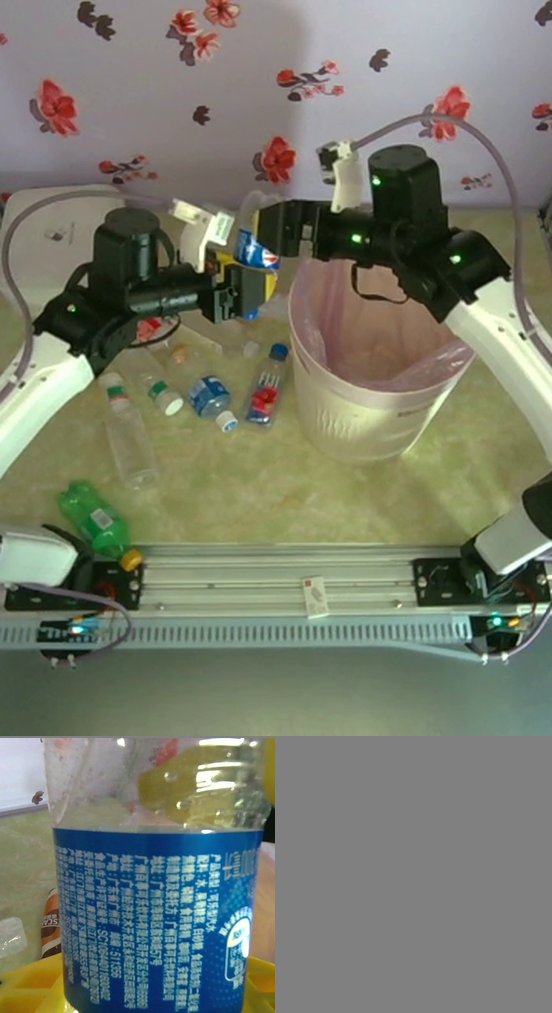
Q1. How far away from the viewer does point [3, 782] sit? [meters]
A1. about 0.516 m

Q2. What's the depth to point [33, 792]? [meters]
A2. about 0.592 m

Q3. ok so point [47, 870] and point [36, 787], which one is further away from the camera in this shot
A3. point [36, 787]

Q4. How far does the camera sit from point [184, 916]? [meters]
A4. about 0.046 m

